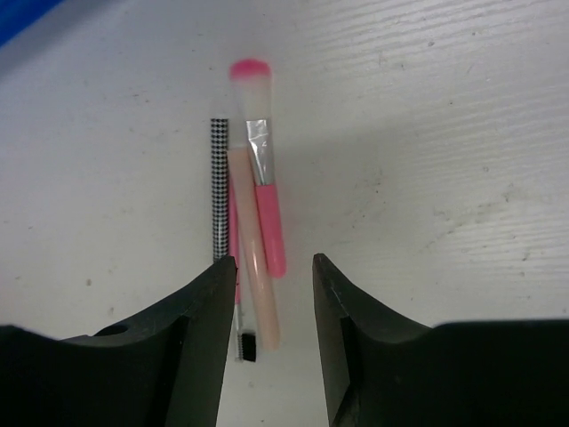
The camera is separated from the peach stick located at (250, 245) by 21.4 centimetres.
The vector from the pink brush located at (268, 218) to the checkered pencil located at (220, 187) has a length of 3.4 centimetres.
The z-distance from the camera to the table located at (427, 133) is 17.4 centimetres.
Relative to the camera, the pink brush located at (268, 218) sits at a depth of 20.5 centimetres.
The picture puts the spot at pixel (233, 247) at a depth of 21.9 centimetres.
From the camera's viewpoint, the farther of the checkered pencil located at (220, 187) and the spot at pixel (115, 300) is the spot at pixel (115, 300).
